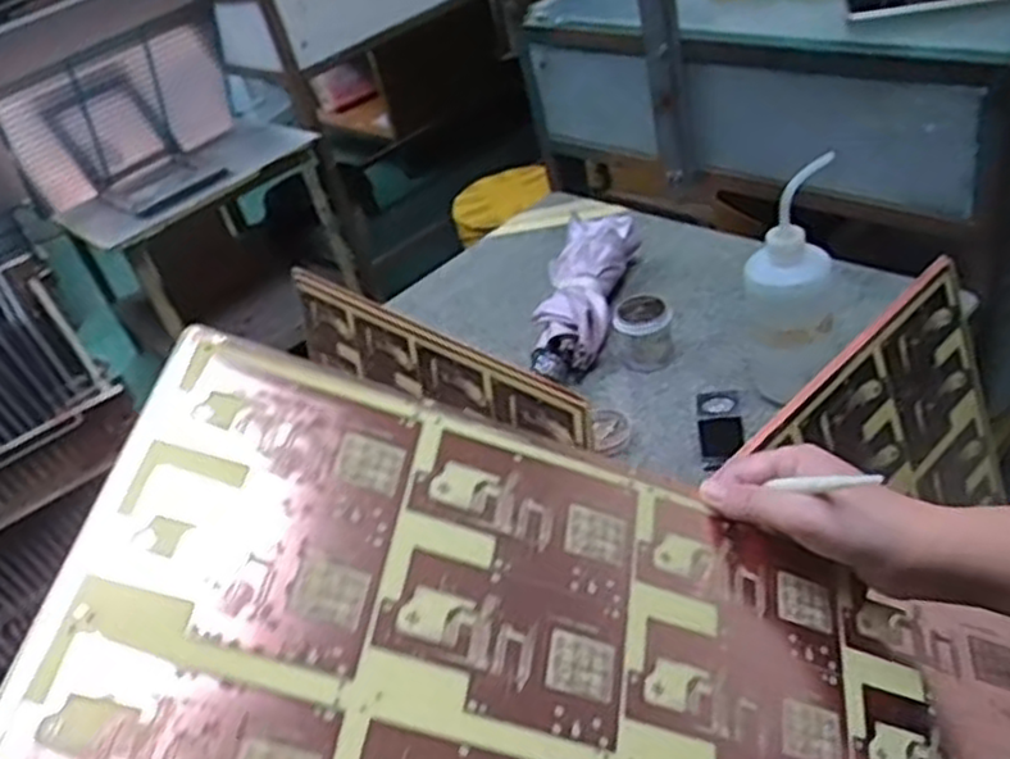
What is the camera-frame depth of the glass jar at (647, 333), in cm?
94.6
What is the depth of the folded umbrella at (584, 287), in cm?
102.6
